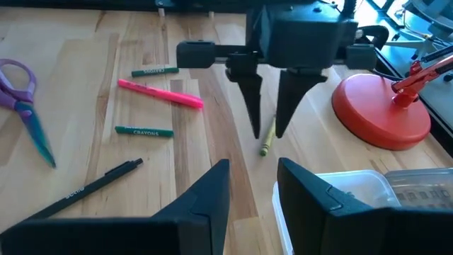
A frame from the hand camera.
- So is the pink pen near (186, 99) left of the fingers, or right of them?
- left
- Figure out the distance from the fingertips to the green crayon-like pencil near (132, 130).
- 235 millimeters
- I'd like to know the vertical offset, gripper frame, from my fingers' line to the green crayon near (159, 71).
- up by 13 millimeters
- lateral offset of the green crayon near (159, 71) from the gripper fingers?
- left by 126 millimeters
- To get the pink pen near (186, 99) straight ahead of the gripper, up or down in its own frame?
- down
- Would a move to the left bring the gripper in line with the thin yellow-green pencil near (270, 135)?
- no
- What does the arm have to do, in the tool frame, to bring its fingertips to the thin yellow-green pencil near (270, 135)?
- right by 45 millimeters, down by 67 millimeters, forward by 206 millimeters
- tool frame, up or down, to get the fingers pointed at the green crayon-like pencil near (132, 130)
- down
